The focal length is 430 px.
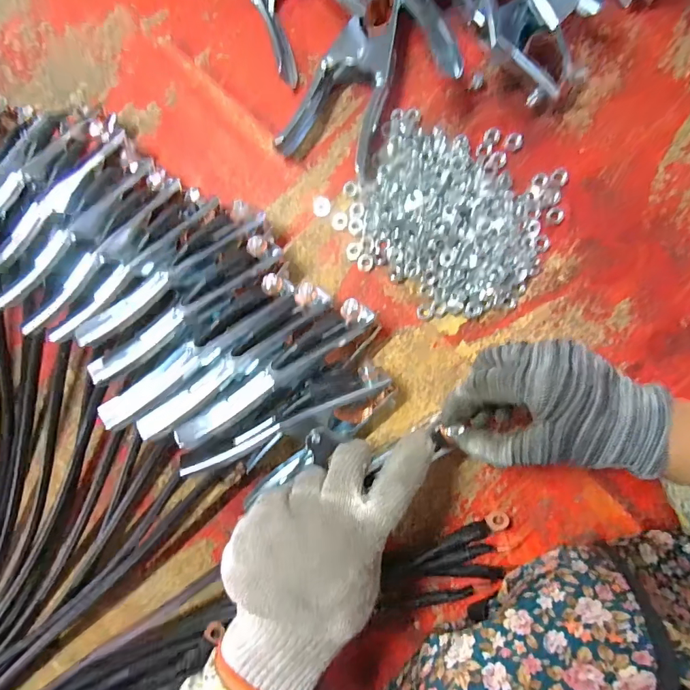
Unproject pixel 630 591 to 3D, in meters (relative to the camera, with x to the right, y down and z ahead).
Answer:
(0.158, 0.137, 0.237)

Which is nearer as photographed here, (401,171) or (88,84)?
(401,171)

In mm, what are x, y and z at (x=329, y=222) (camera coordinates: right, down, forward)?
(-13, -104, 361)

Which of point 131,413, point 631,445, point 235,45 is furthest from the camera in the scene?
point 235,45

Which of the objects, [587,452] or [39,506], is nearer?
[587,452]

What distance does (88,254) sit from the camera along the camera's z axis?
1.107 feet

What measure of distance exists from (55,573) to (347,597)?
30.5 cm

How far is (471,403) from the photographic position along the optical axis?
0.271 meters

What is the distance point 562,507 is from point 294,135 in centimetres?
36.4

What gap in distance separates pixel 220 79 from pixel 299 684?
0.455 metres

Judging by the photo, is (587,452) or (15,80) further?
(15,80)

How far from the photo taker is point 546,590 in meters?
0.236

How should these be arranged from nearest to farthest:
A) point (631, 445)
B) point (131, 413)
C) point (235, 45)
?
point (631, 445)
point (131, 413)
point (235, 45)

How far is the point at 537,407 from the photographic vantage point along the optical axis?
0.249 meters

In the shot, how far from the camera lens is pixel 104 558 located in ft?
1.228

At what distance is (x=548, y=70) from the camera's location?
1.040 feet

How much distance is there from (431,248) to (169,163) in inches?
9.70

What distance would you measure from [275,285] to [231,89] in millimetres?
192

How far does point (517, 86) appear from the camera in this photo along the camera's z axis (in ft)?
1.105

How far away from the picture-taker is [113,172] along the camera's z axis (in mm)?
356

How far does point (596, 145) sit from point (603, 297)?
0.386 ft

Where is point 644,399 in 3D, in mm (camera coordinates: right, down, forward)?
(174, 32, 248)

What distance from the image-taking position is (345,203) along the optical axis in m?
0.358
